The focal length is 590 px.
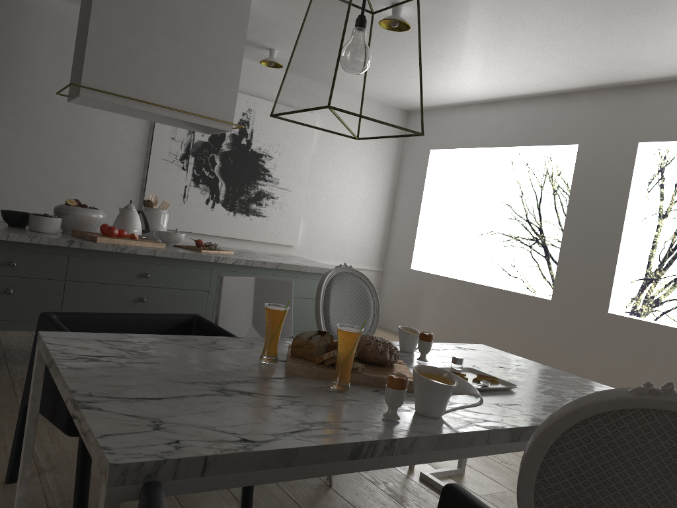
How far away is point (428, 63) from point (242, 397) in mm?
3854

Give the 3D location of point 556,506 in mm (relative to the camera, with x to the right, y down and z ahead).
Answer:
(380, 440, 1023)

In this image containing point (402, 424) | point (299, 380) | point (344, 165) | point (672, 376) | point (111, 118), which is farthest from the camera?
point (344, 165)

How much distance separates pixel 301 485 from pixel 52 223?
190cm

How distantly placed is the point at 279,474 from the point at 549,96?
4644 mm

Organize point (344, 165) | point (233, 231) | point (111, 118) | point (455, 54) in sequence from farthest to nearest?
point (344, 165), point (233, 231), point (111, 118), point (455, 54)

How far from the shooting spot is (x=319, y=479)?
2.31m

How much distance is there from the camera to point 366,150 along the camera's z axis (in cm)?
621

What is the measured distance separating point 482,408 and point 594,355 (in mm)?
3221

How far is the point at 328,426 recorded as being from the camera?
1215 mm

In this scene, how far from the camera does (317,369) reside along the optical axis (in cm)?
157

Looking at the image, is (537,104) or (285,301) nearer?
(285,301)

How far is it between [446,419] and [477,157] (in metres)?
5.05

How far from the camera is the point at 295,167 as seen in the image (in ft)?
18.8

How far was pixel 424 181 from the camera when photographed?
6.12m

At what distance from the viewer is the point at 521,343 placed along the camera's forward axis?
16.1 feet

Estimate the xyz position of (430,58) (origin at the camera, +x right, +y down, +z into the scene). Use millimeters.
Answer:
(697, -1488, 4465)

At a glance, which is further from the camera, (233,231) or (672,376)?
(233,231)

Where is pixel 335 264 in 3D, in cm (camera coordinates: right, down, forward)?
(-3, 11, 615)

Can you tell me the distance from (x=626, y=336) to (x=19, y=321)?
3.86 m

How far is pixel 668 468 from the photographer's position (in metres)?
0.97

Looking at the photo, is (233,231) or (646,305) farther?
(233,231)

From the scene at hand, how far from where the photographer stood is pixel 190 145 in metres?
5.13
